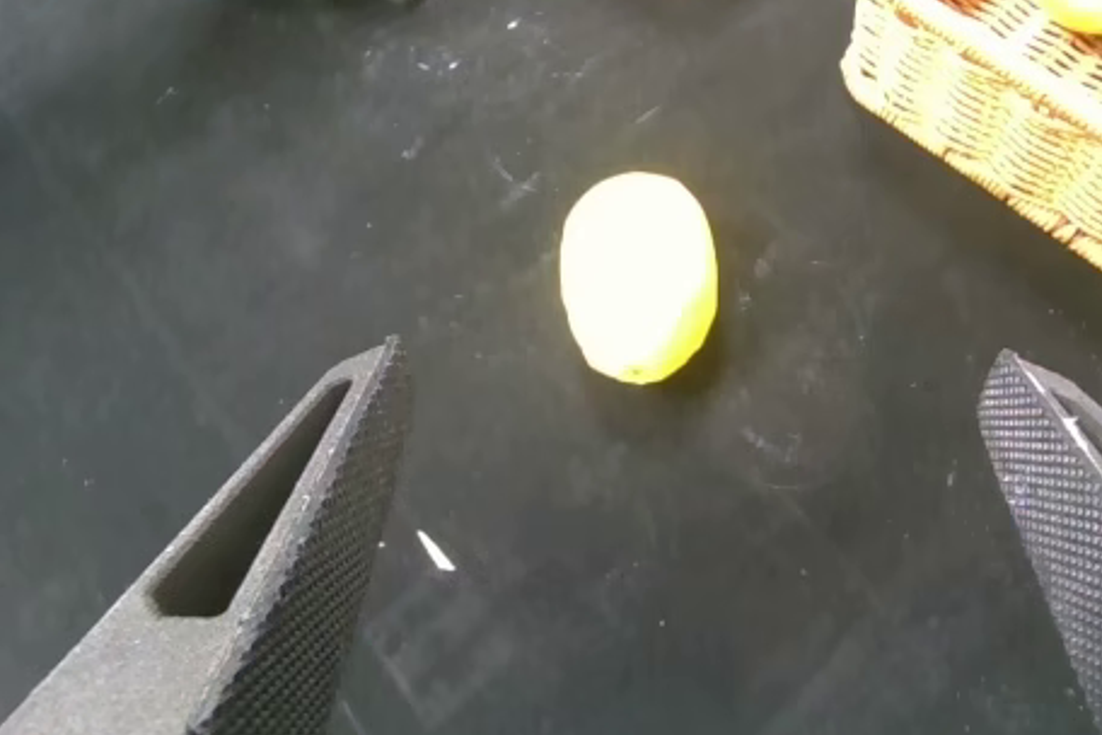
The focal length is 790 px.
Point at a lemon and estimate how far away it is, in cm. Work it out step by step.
Position in the image: (639, 274)
Endpoints: (639, 172), (639, 383)
Span in the image = 383 − 172 = 211 px
Real span ≈ 8.4 cm
Depth = focal length × real span / span in the image = 790 × 8.4 / 211 = 31.5 cm
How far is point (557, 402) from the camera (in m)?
0.329
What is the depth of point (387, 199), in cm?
37.6
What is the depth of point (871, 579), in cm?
28.5
